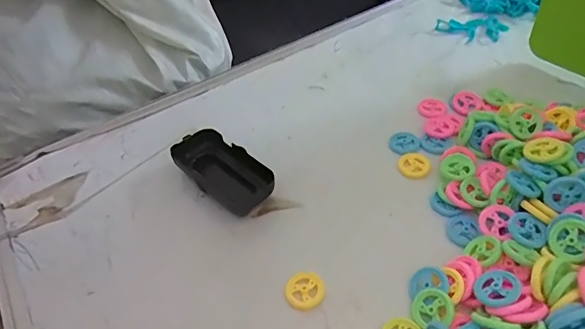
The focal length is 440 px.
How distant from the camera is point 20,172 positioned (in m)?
0.45

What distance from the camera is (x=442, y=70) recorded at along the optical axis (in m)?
0.56

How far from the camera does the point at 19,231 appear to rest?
1.320 ft

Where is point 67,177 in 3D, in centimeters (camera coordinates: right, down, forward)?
(-22.9, 1.3, 45.2)

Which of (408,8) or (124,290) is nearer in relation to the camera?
(124,290)

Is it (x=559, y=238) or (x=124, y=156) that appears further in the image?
(x=124, y=156)

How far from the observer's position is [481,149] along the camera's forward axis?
42.4 centimetres

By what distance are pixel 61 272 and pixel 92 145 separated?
162 millimetres

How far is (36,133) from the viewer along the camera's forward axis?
66.3 centimetres

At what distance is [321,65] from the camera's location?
57.0 cm

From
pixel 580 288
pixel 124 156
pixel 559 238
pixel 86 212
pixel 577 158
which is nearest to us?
pixel 580 288

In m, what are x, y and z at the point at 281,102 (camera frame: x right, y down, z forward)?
(-0.013, -0.072, 0.514)

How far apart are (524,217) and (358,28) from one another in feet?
1.25

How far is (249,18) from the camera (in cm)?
139.5

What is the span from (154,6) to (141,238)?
1.700 ft

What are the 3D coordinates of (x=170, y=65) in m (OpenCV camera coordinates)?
(-0.201, -0.162, 0.726)

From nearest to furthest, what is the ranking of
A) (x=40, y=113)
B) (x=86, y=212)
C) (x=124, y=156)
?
(x=86, y=212), (x=124, y=156), (x=40, y=113)

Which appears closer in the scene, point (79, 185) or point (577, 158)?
point (577, 158)

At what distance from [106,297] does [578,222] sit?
14.29 inches

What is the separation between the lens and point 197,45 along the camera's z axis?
70.4 cm

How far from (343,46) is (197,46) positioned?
24.4 centimetres

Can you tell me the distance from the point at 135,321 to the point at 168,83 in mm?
437

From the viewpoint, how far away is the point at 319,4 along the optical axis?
1.46 m
